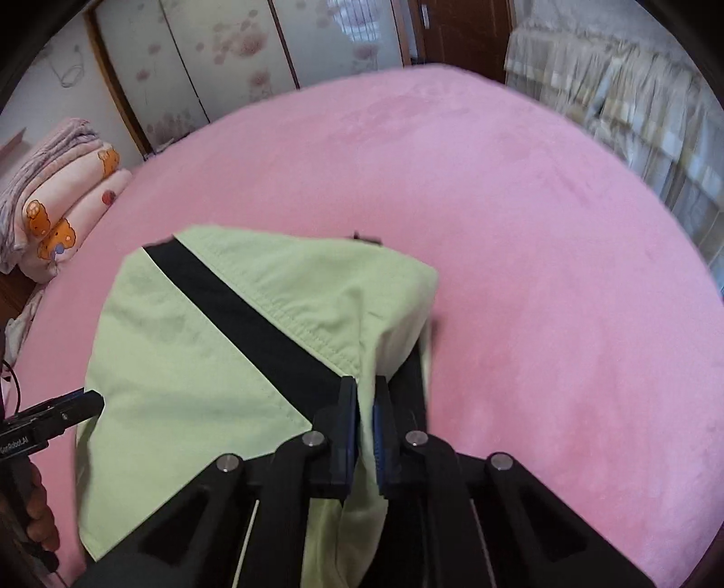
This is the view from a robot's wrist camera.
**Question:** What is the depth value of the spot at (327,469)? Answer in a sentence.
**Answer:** The camera is 6.8 cm from the spot at (327,469).

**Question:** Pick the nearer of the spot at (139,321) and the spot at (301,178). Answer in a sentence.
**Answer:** That's the spot at (139,321).

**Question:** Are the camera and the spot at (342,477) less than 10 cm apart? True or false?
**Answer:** true

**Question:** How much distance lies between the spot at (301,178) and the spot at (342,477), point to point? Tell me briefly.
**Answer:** 32.8 cm

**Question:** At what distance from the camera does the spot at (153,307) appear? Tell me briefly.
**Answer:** 18.2 cm, roughly.

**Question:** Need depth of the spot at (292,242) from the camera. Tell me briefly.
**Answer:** Looks like 18.5 cm.

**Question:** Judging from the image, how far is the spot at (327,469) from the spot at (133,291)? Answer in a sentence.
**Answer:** The distance is about 24.9 cm.

